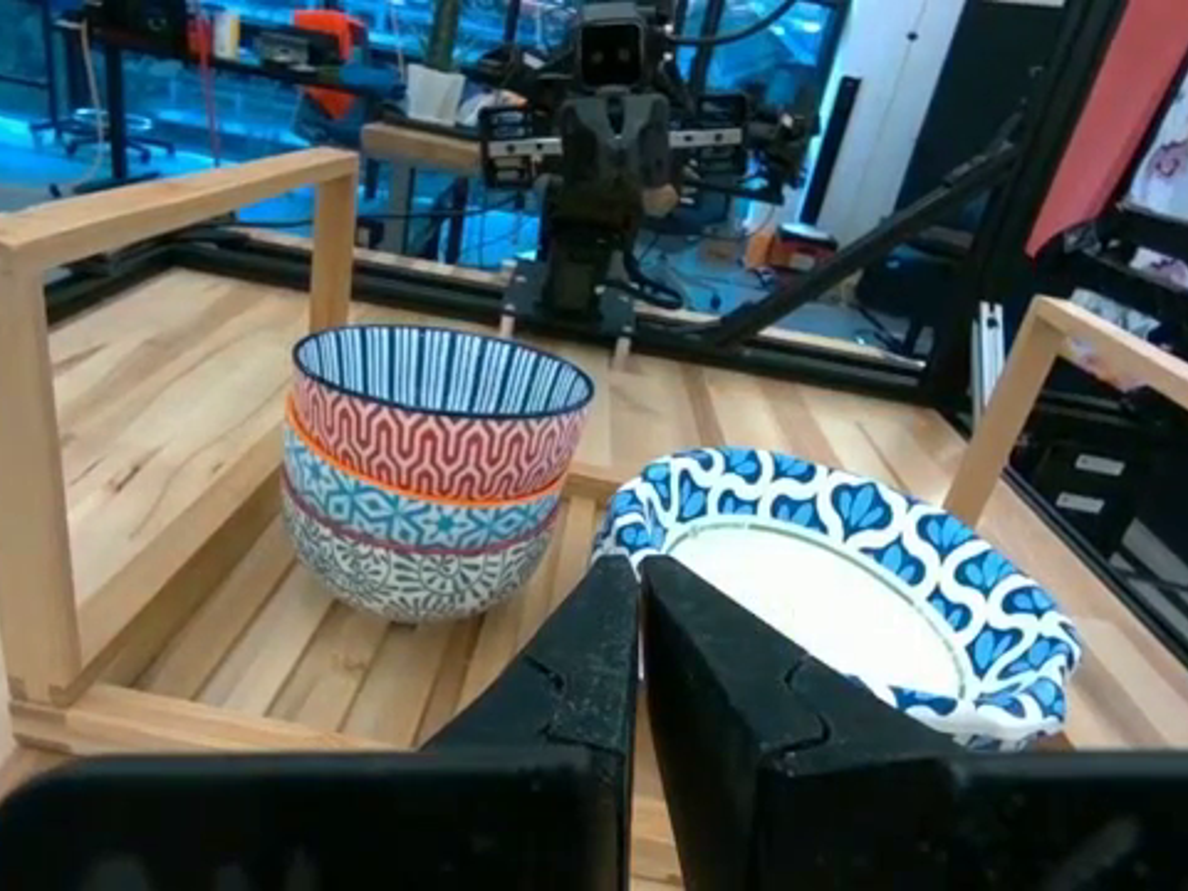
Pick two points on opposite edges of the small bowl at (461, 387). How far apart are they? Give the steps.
Actual size ≈ 10.6 cm
Edge pixels: (294, 388), (577, 435)
Size in the image = √((577 - 294)² + (435 - 388)²) = 287 px
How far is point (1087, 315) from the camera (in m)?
0.375
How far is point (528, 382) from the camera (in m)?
0.365
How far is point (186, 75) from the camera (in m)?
4.326
